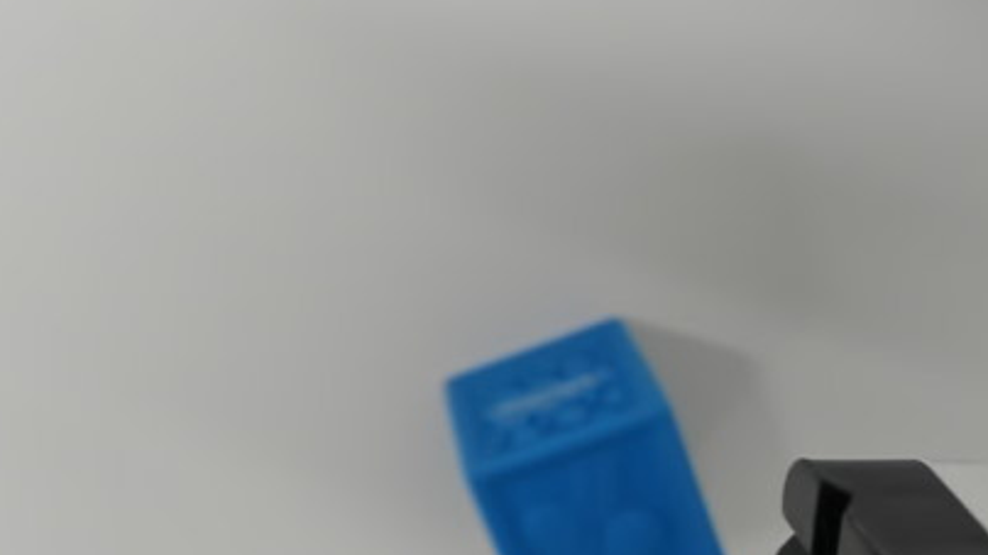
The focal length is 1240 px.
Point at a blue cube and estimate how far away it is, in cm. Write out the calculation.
Pixel: (571, 443)
Opposite edges: (484, 519), (684, 446)
Span in the image = sqrt((684 - 484)**2 + (519 - 446)**2) = 213 px
Actual span ~ 5.2 cm
Depth = focal length * actual span / span in the image = 1240 * 5.2 / 213 = 30.3 cm
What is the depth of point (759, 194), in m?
0.338
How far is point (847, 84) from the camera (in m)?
0.329
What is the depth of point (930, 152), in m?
0.334
